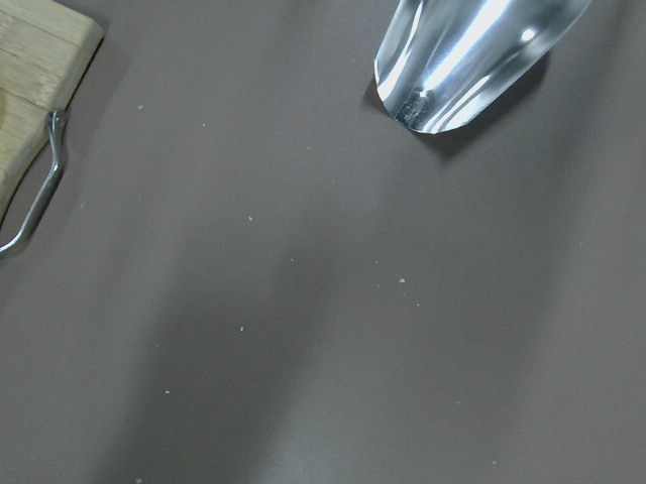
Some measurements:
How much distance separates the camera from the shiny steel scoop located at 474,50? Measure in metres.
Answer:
Approximately 0.279 metres.
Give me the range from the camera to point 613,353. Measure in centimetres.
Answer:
The depth is 28.6 centimetres.
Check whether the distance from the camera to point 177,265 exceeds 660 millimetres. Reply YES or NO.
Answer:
NO
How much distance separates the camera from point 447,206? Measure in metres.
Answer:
Its depth is about 0.296 metres.
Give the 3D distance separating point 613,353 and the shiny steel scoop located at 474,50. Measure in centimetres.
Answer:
Approximately 20.3 centimetres.
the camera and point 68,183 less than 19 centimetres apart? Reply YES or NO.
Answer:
NO
